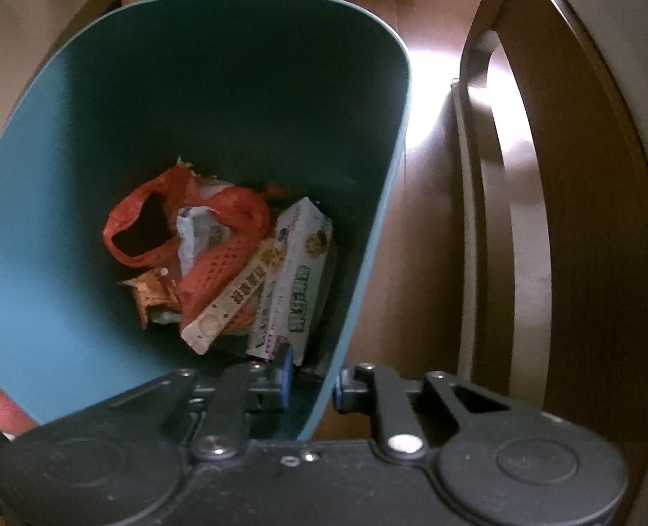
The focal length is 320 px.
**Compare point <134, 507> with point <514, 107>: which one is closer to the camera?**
point <134, 507>

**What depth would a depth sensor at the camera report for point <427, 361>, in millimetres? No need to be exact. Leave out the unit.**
360

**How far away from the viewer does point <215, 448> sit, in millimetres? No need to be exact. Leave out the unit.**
51

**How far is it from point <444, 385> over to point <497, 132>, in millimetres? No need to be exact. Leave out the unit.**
458

